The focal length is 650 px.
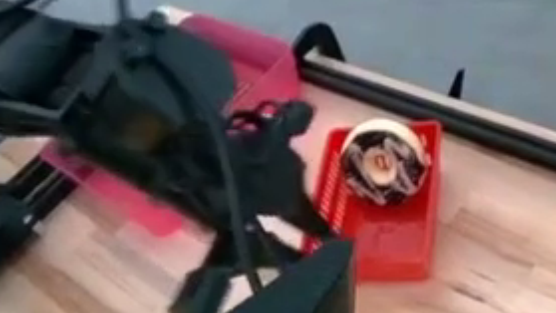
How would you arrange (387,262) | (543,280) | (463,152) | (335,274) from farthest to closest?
1. (463,152)
2. (387,262)
3. (543,280)
4. (335,274)

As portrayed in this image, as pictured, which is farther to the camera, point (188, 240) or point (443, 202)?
point (188, 240)

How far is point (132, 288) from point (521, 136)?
41.9 centimetres

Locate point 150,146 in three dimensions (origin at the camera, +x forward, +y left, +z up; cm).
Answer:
(42.9, 7.7, 0.6)

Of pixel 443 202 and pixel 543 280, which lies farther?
pixel 443 202

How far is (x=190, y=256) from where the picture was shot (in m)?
0.691

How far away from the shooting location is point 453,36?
80.56 inches

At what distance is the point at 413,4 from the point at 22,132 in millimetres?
1975

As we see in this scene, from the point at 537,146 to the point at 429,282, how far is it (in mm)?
170

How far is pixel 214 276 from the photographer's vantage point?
1.475ft

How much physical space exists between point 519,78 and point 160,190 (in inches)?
62.24

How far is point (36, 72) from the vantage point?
437mm

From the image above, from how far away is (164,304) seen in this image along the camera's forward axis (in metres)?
0.663

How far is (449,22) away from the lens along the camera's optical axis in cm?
210.1

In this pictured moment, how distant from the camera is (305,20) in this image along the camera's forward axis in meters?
2.419

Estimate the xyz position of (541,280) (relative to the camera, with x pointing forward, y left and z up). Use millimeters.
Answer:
(518, -222, -105)

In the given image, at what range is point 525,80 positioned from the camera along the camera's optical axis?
1797 mm

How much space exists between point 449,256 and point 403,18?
1.761 m

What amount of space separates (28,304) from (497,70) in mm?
1515

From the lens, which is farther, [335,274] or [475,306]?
[475,306]

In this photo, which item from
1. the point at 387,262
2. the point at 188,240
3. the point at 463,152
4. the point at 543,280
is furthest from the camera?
the point at 188,240

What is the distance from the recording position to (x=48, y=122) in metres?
0.421

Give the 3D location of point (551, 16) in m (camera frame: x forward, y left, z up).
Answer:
(1.934, -0.863, 0.446)
